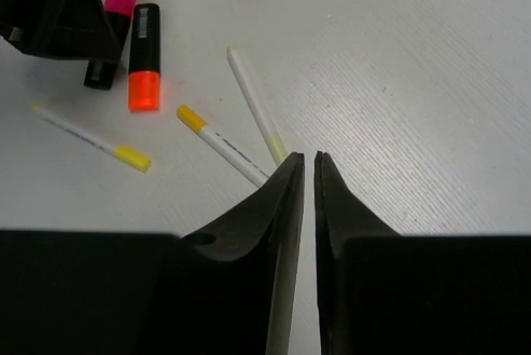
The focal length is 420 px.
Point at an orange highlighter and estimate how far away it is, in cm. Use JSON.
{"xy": [144, 56], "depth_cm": 38.2}
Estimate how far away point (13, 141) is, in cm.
37.4
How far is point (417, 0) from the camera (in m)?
0.41
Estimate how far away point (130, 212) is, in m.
0.36
